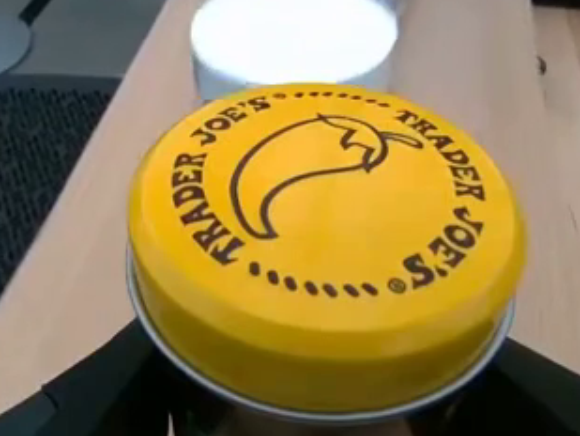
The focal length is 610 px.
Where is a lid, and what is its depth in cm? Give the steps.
Position in the image: (327, 230)
Edge pixels: (132, 249), (524, 249)
Size in pixels = 524 - 132 = 392 px
Real size ≈ 4.4 cm
Depth = focal length · real size / size in pixels = 610 · 4.4 / 392 = 6.8 cm
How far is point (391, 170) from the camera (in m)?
0.07
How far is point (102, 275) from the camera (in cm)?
22.1
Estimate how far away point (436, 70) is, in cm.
30.3
